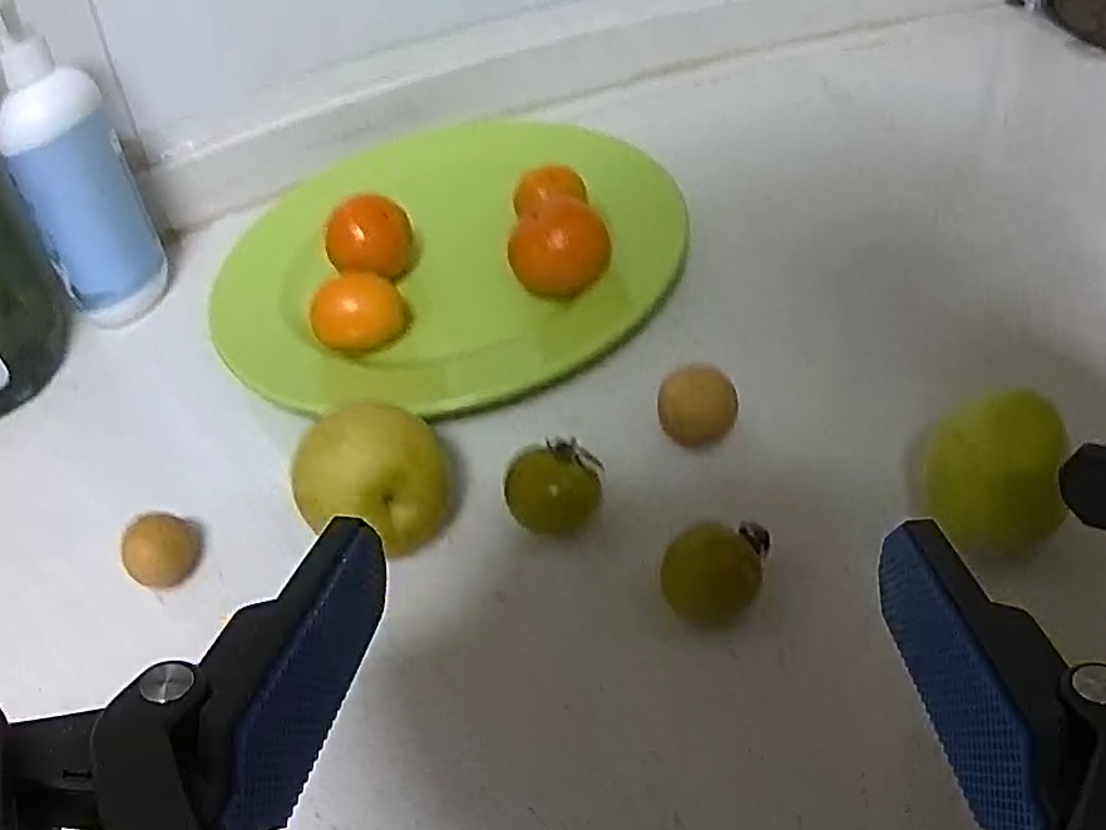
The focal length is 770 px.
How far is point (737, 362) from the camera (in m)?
0.29
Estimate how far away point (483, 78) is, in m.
0.45
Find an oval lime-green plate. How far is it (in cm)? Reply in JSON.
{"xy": [484, 341], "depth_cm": 30.3}
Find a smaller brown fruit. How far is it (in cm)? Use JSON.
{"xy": [692, 404], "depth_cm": 24.9}
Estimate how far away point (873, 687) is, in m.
0.19
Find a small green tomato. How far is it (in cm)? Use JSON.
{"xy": [553, 483], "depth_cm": 22.5}
